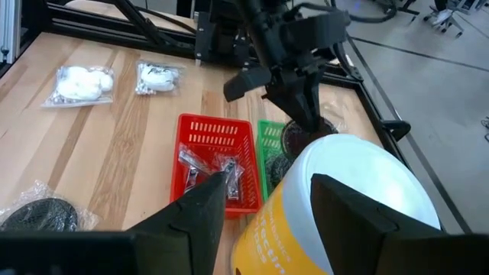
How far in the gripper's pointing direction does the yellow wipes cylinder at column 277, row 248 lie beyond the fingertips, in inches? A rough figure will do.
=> approximately 2 inches
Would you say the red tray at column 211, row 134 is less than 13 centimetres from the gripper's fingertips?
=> no
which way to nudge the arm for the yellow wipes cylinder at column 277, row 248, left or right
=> right
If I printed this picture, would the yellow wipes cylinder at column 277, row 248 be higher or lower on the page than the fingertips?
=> lower
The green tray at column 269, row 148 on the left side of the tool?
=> no
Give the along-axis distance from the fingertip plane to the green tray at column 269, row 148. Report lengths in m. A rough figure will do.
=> approximately 0.30 metres
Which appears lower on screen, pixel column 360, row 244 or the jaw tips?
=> pixel column 360, row 244
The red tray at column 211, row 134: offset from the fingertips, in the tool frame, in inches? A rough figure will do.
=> left 3 inches; down 3 inches; forward 11 inches
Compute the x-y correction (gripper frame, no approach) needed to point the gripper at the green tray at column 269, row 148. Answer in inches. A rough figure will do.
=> right 1 inch, down 4 inches
